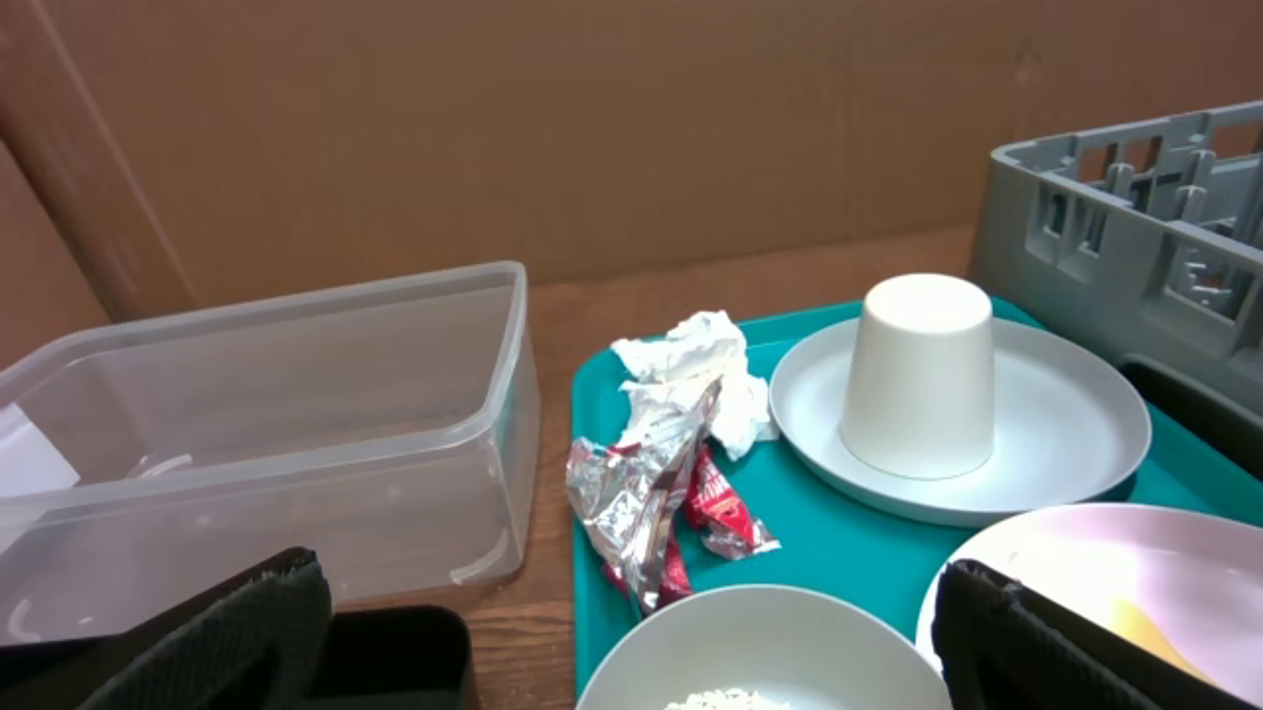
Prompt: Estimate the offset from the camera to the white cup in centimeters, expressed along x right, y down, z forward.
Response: 13.6, 2.7, 30.5

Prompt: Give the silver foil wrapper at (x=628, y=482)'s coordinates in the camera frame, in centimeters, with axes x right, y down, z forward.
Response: -0.2, 5.7, 29.2

